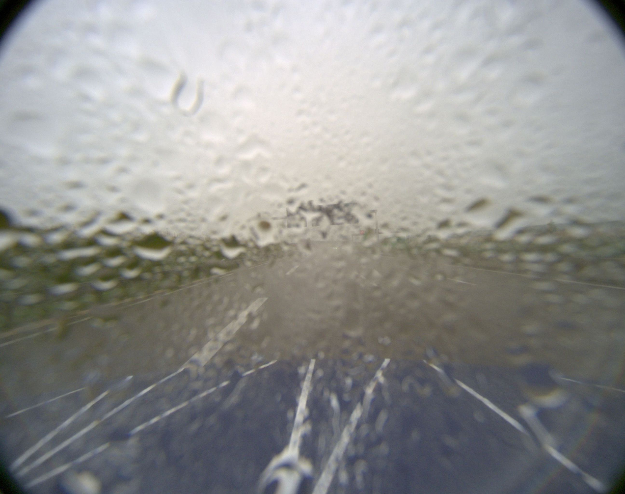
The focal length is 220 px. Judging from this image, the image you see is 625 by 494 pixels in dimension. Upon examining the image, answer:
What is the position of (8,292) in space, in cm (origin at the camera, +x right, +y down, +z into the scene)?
(-1013, 143, 728)

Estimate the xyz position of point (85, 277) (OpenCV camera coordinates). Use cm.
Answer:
(-1035, 125, 995)

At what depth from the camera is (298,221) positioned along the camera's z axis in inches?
1707

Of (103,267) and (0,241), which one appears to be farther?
(103,267)

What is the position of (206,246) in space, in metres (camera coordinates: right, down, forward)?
(-12.32, -0.30, 25.24)

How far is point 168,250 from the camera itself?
58.3 feet

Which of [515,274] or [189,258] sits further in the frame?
[189,258]

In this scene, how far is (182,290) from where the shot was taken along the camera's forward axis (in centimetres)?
932

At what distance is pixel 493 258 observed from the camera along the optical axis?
13243mm

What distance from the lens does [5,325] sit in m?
5.41

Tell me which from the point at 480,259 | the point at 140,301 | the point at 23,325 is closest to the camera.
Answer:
the point at 23,325

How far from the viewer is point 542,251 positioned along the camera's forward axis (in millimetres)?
10854

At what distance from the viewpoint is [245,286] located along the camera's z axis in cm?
973

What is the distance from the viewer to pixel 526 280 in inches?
372

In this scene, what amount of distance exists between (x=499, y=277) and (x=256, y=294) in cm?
1095

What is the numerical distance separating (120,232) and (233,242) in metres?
20.3

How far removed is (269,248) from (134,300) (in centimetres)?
4159

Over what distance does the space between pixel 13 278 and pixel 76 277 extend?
177cm

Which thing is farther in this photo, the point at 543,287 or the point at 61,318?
the point at 543,287

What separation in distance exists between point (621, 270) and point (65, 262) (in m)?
22.0

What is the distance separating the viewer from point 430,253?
2033 cm

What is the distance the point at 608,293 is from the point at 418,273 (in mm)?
6494

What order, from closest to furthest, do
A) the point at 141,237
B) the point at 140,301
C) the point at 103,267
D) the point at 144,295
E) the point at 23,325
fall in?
the point at 23,325
the point at 140,301
the point at 144,295
the point at 103,267
the point at 141,237
